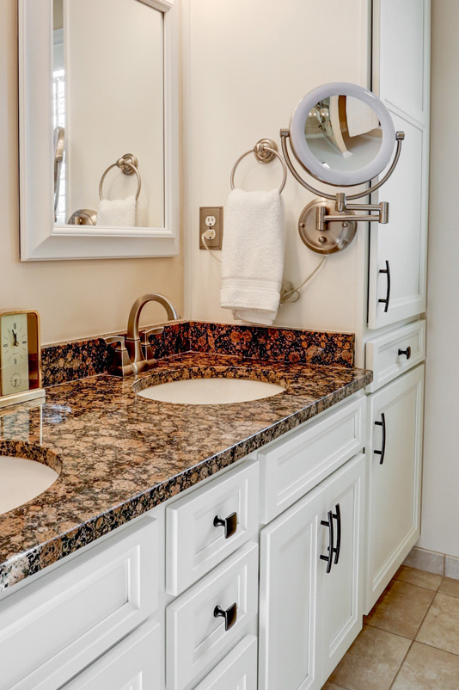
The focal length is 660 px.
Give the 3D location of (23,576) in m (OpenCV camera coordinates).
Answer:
(-0.22, 0.24, 0.70)

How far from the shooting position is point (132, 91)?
171 centimetres

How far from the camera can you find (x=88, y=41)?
1520 millimetres

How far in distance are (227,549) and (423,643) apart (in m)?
1.18

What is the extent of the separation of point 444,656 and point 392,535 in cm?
33

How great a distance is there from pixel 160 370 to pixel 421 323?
1020 millimetres

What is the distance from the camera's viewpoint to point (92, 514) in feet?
2.63

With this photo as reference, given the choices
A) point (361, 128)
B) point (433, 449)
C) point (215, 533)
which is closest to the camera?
point (215, 533)

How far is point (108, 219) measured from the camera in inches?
64.8

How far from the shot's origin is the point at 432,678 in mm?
1915

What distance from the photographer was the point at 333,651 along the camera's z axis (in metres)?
1.71

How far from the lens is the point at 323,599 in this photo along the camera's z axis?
1597 millimetres

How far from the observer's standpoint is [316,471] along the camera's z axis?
1507 mm

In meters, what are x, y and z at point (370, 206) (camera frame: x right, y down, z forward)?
(0.37, -0.37, 1.75)

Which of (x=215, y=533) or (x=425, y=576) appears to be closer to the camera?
(x=215, y=533)

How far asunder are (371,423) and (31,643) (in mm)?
1284

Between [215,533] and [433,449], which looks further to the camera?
[433,449]

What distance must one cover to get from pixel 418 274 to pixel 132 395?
1.18 metres

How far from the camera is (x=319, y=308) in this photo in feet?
6.07

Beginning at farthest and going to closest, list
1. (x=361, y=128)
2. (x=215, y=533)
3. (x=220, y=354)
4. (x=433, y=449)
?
(x=433, y=449) → (x=220, y=354) → (x=361, y=128) → (x=215, y=533)

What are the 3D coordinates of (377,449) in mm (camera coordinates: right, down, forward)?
(403, 281, 1926)

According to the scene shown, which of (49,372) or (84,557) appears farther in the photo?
(49,372)

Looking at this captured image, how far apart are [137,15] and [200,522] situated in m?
1.35
